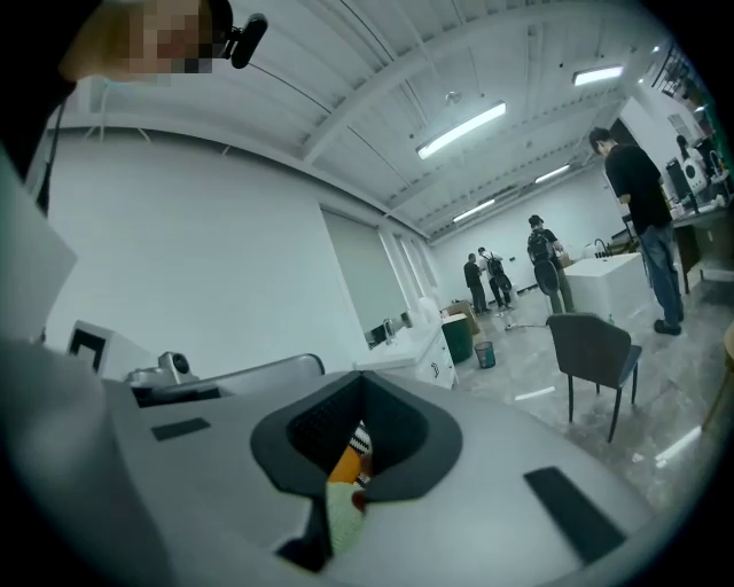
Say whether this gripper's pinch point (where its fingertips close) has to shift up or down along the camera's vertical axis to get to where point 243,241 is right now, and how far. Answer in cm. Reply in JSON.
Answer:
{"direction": "up", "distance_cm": 34.9}

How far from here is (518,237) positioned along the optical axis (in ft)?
11.69

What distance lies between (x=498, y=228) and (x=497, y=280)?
1624 mm

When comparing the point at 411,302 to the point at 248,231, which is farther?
the point at 411,302

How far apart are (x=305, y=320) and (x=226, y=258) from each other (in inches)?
24.39

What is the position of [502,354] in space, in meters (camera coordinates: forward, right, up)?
(1.751, 1.753, -0.845)

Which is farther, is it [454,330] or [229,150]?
[454,330]

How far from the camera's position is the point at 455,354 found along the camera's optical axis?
7.005 ft

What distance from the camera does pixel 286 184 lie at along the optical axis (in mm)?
1417

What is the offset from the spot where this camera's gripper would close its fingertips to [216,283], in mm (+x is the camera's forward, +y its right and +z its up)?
(642, -772, 75)

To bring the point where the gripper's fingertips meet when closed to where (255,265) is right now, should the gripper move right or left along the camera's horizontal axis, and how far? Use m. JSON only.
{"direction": "left", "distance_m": 0.667}

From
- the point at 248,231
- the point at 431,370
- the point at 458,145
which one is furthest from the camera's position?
the point at 458,145

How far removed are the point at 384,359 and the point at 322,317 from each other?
21.24 inches

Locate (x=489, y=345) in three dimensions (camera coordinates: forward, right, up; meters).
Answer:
(1.698, 1.459, -0.673)

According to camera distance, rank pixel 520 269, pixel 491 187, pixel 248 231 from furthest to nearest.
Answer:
pixel 520 269 > pixel 491 187 > pixel 248 231

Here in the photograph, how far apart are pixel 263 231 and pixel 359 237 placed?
1.52 metres

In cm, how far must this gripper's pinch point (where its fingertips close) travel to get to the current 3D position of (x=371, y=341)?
182.7

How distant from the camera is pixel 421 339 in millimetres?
1338

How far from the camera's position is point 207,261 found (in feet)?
2.42

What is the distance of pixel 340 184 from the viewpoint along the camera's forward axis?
6.106 ft

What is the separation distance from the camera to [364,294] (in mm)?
1990

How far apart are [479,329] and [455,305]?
680mm

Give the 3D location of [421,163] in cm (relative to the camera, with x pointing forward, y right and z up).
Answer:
(214.9, 84.9, 183.6)

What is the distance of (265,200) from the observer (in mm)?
1179

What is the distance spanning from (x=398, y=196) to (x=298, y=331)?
108.87 inches

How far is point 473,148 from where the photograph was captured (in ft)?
6.42

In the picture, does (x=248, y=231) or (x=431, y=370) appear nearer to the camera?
(x=248, y=231)
